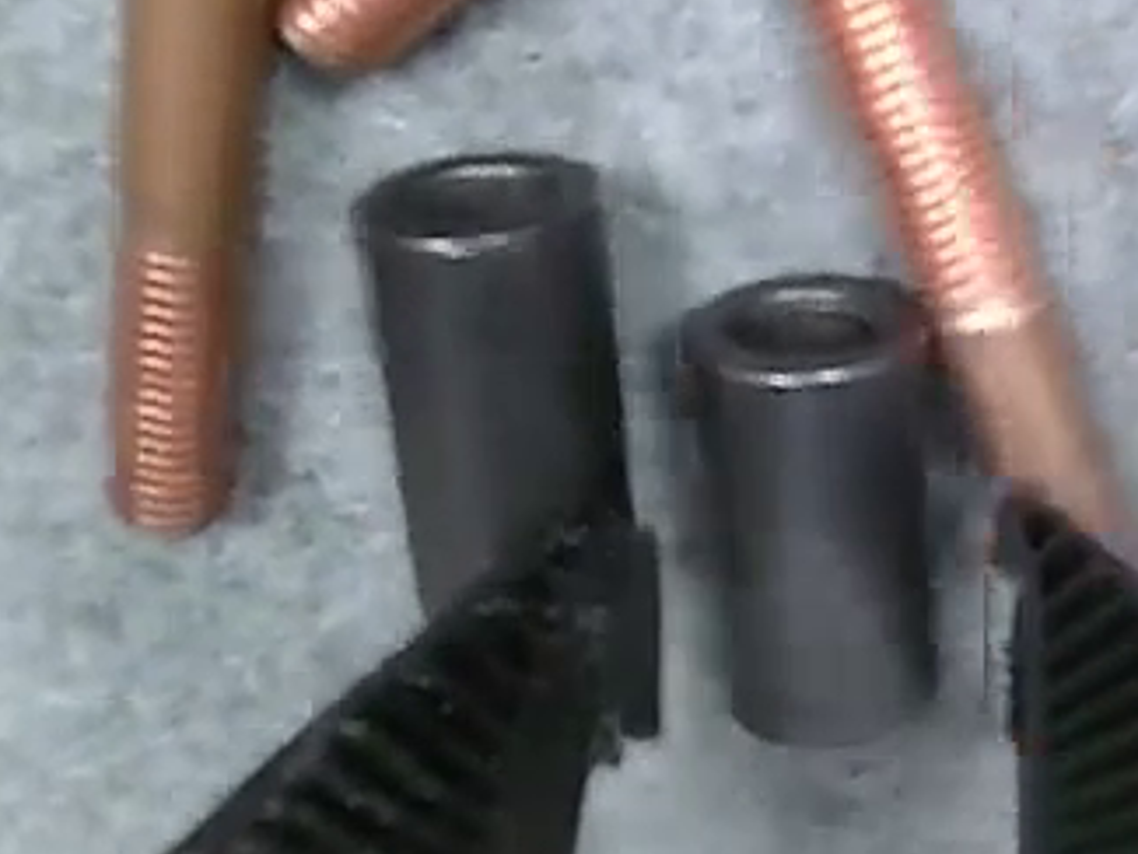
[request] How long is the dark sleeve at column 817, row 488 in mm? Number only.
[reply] 37
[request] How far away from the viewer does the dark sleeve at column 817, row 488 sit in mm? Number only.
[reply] 113
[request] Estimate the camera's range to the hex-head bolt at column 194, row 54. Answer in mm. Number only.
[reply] 106
